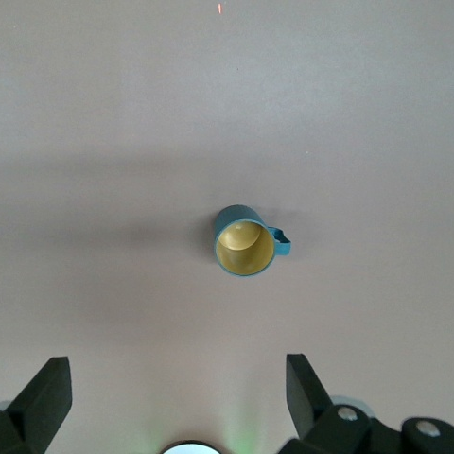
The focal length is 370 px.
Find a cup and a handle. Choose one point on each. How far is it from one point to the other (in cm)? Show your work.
Cup: pixel (248, 245), depth ≈ 58.3 cm
Handle: pixel (283, 245), depth ≈ 50.5 cm
Gap in the image plane ≈ 3.9 cm
Depth gap = 58.3 - 50.5 = 7.8 cm
Total distance = sqrt(gap in the image plane^2 + depth gap^2) = sqrt(3.9^2 + 7.8^2) = 8.7 cm
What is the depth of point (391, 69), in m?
0.508
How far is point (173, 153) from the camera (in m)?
0.547
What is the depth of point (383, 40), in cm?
49.8
